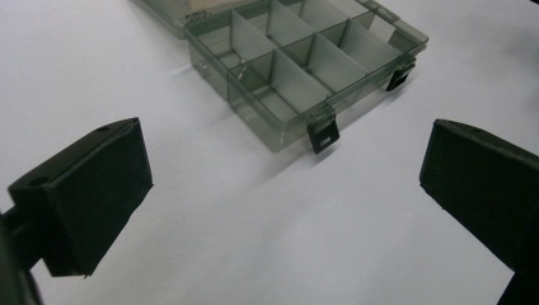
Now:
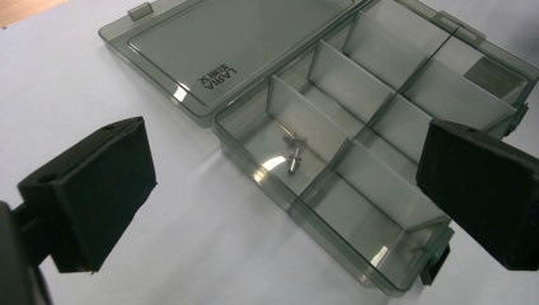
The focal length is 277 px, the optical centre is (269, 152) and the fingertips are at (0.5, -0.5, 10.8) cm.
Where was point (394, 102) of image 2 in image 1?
[319, 43]
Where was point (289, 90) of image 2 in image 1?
[244, 24]
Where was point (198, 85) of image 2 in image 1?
[183, 18]
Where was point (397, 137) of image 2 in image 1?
[325, 76]
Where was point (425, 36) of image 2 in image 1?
[353, 8]
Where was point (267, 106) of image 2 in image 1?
[230, 42]
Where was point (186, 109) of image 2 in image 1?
[169, 24]
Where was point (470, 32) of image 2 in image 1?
[387, 12]
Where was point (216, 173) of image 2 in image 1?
[184, 75]
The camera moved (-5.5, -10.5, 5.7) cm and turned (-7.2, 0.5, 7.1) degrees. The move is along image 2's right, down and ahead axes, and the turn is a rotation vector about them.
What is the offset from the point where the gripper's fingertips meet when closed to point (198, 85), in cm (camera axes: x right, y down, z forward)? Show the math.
Same point in image 1: (183, 18)
Lens distortion: small
With the camera's turn undone = (183, 18) rotated by (7.2, -0.5, -7.1) degrees = (155, -15)
Parallax in y = -15 - 85 = -100 px
Pixels from centre = -15 - 152 = -167 px
Depth = (focal length × move down - pixels from centre × move ahead) / parallax = (277 × (-10.5) - (-167) × 5.7) / (-100) = (-2908.5 - (-951.9)) / (-100) = -1956.6 / (-100) = 19.6 cm
Right of the camera = (x - centre x) × depth / focal length = (198 - 269) × 19.6 / 277 = -5.0 cm
Down from the camera = (y - centre y) × depth / focal length = (85 - 152) × 19.6 / 277 = -4.7 cm
From the fingertips = (right, down, depth) - fingertips = (-5.0, -4.7, 19.6) - (0.5, -0.5, 10.8) = (-5.5, -4.2, 8.8) cm
Between the fingers? no
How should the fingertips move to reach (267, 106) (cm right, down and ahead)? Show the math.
Same point in image 1: (230, 42)
Lens distortion: small
With the camera's turn undone = (230, 42) rotated by (7.2, -0.5, -7.1) degrees = (209, 6)
Parallax in y = 6 - 106 = -100 px
Pixels from centre = 6 - 152 = -146 px
Depth = (focal length × move down - pixels from centre × move ahead) / parallax = (277 × (-10.5) - (-146) × 5.7) / (-100) = (-2908.5 - (-832.2)) / (-100) = -2076.3 / (-100) = 20.8 cm
Right of the camera = (x - centre x) × depth / focal length = (267 - 269) × 20.8 / 277 = -0.2 cm
Down from the camera = (y - centre y) × depth / focal length = (106 - 152) × 20.8 / 277 = -3.5 cm
From the fingertips = (right, down, depth) - fingertips = (-0.2, -3.5, 20.8) - (0.5, -0.5, 10.8) = (-0.7, -3.0, 10.0) cm
Between the fingers? no
